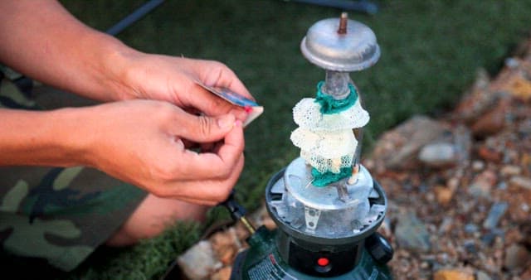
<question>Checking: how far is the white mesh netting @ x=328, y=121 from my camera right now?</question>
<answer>0.873 meters</answer>
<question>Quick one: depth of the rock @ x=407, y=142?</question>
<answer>1.418 meters</answer>
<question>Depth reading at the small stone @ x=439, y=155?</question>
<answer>1.367 meters</answer>
